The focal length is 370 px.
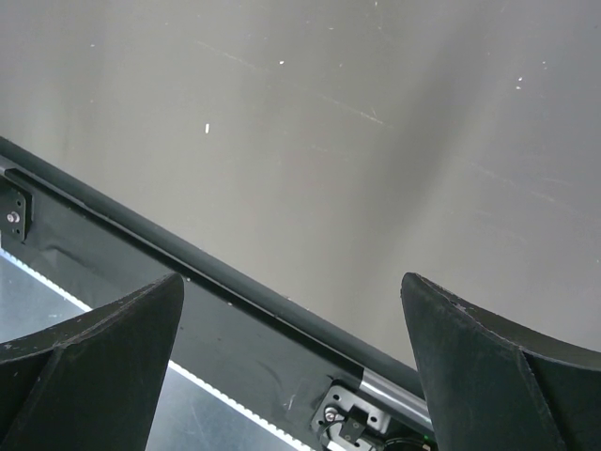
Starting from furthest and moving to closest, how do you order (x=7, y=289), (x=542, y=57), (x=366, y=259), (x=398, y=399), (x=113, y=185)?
(x=7, y=289)
(x=113, y=185)
(x=398, y=399)
(x=366, y=259)
(x=542, y=57)

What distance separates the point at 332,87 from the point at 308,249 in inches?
5.43

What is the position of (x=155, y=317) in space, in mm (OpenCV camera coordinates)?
(-47, 29, 119)

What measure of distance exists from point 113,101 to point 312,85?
0.21 meters

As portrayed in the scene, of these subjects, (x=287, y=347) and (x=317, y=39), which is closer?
(x=317, y=39)

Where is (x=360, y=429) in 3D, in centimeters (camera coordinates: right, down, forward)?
(5.9, 20.0, 36.3)

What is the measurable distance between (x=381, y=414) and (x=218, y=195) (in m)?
0.26

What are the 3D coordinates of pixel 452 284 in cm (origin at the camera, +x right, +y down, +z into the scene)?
(12.3, 4.5, 29.7)

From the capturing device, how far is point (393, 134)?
10.93 inches

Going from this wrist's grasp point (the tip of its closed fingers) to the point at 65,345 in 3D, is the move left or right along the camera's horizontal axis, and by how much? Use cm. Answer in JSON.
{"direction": "left", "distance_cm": 4.5}

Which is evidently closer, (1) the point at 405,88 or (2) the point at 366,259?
(1) the point at 405,88

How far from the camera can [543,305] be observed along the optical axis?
0.908 ft

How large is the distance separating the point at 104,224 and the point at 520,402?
44.1 cm

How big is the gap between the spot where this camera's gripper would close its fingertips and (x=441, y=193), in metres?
0.18

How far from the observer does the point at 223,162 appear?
33.6 cm

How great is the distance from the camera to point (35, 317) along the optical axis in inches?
20.11

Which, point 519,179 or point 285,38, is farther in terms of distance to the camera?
point 285,38

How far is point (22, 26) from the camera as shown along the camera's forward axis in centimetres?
36.9

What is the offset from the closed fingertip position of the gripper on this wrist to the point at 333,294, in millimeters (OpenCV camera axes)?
(34, 40, 189)

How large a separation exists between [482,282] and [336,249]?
0.391ft

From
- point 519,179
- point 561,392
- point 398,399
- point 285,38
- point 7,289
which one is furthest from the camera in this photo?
point 7,289

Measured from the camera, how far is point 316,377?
1.212 ft

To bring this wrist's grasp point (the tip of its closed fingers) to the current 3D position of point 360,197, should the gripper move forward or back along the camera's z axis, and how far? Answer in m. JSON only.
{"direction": "forward", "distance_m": 0.153}

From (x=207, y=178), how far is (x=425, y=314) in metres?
0.27

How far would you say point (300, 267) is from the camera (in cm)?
34.1

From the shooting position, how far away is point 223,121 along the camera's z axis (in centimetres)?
32.4

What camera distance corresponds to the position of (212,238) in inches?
14.43
